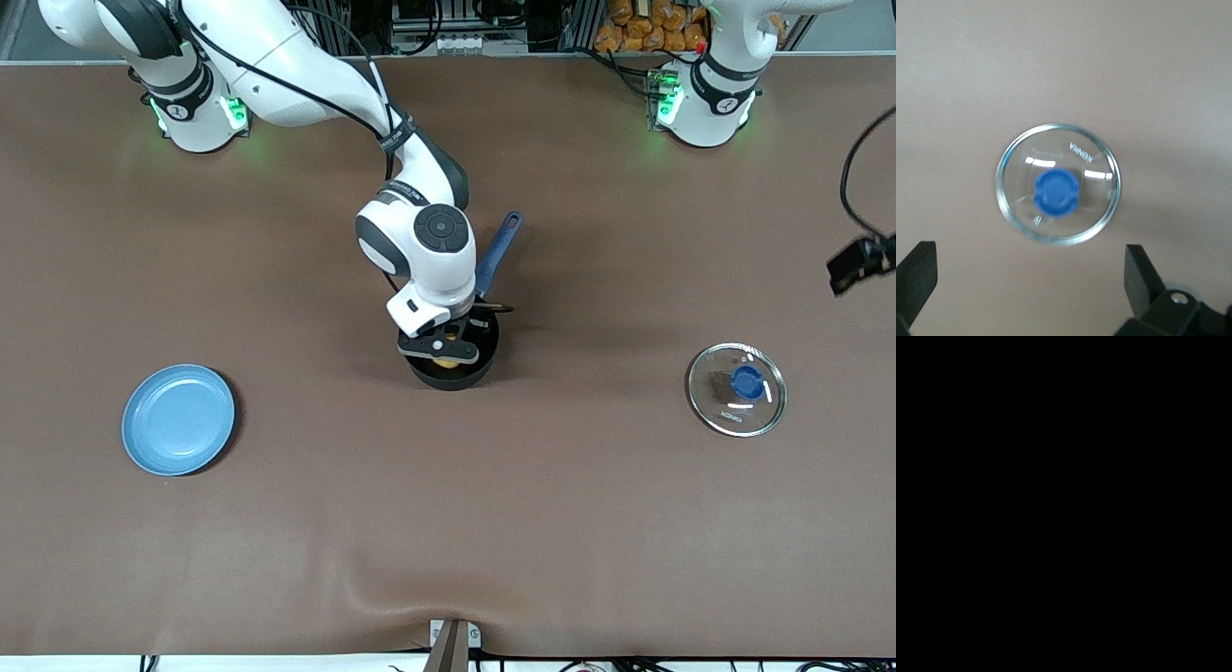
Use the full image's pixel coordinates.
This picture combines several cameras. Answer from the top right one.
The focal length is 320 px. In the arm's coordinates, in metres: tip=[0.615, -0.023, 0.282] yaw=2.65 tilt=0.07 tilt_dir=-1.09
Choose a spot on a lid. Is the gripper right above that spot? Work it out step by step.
Lid: pixel (1058, 197)
Where the gripper would land: (1054, 182)
Offset right in the picture ≈ 0.004 m
Offset up in the picture ≈ -0.018 m
Picture right, in the arm's axes = (cos(yaw), sin(yaw)) = (cos(2.65), sin(2.65)) = (-0.882, 0.472)
Picture up, in the arm's axes = (-sin(yaw), cos(yaw)) = (-0.472, -0.882)
Move = offset right × picture right + offset up × picture up = 0.004 × (-0.882, 0.472) + (-0.018) × (-0.472, -0.882) = (0.005, 0.018) m
Target = tip + move = (0.615, -0.023) + (0.005, 0.018) = (0.620, -0.005) m
Distance to move = √(0.005² + 0.018²) = 0.019 m
Lined up (within 0.02 m)? 0.019 < 0.02, so yes
